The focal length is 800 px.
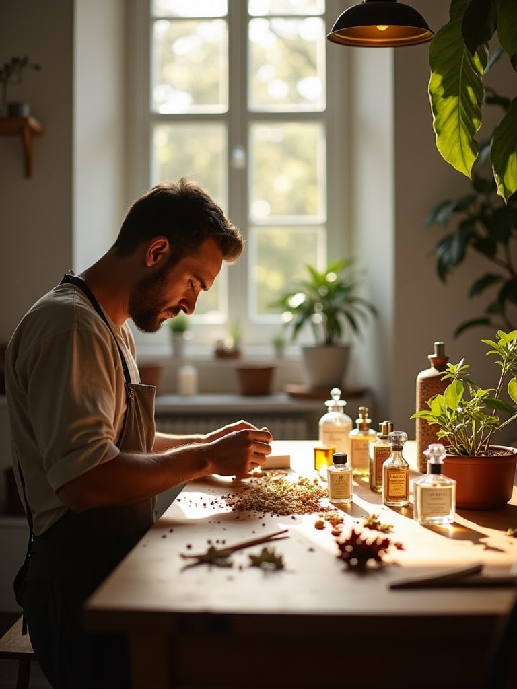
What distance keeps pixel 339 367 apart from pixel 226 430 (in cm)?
187

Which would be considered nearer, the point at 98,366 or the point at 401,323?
the point at 98,366

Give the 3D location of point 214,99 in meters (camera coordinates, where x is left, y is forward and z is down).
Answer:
(0.25, 4.51, -1.39)

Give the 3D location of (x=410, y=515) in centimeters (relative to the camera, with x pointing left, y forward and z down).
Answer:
(-34, 175, 38)

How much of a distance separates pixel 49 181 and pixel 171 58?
1268 millimetres

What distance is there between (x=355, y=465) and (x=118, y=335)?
2.48ft

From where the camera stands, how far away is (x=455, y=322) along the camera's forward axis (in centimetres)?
364

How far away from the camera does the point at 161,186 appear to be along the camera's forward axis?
1995mm

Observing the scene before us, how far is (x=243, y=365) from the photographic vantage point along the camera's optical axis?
4094mm

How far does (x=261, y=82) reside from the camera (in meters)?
4.50

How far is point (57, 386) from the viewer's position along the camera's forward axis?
5.14ft

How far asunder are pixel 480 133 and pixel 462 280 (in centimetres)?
66

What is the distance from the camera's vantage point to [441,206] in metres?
3.43

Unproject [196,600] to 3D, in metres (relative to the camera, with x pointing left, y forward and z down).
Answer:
(0.09, 1.19, 0.38)

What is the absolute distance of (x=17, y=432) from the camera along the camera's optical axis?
68.5 inches

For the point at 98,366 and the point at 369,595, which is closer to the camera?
the point at 369,595

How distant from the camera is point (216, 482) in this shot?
2.10 meters

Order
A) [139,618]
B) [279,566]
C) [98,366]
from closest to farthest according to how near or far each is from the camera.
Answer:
1. [139,618]
2. [279,566]
3. [98,366]

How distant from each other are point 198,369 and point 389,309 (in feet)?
3.90

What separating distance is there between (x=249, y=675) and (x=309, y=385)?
2.90 m

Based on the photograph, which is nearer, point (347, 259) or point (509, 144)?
point (509, 144)

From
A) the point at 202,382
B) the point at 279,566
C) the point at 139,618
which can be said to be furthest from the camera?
the point at 202,382

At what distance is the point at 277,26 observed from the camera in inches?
177
